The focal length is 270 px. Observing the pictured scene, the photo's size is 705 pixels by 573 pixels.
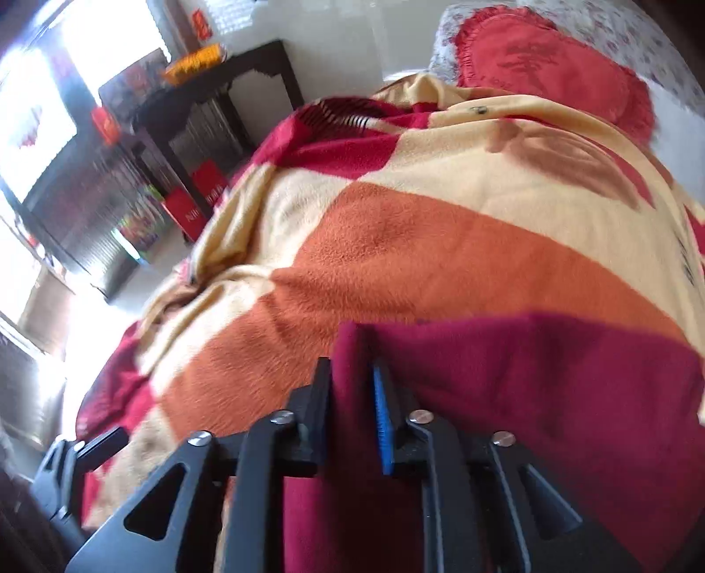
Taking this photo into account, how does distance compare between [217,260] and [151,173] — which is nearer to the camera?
[217,260]

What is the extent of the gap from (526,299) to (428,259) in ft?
0.186

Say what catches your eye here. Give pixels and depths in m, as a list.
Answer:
- dark crimson fleece garment [551, 397]: 0.086 m

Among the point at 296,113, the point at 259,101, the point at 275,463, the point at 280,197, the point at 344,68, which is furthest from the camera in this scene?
the point at 259,101

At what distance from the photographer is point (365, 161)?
219 mm

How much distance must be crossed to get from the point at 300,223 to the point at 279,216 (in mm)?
26

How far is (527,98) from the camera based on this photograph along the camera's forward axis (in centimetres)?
18.2

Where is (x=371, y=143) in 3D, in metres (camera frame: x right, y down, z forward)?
(0.017, -0.142, 0.224)

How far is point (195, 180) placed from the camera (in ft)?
3.613

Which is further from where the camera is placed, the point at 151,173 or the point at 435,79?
the point at 151,173

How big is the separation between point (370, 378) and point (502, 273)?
84mm

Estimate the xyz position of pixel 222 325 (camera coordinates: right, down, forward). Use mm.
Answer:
(-96, 21, 183)

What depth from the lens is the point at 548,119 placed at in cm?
16.9

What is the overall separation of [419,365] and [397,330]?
20mm

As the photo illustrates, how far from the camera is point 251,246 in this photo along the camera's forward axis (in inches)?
8.96

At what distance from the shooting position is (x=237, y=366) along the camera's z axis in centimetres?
16.2

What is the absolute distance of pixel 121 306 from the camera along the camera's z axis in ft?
4.252

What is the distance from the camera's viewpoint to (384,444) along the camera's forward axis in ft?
0.236
